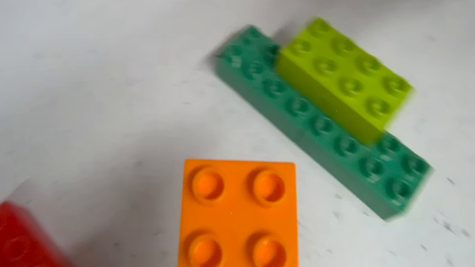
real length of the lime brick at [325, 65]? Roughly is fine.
roughly 6 cm
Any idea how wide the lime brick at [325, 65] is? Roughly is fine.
roughly 4 cm
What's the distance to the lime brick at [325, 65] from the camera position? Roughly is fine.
roughly 17 cm
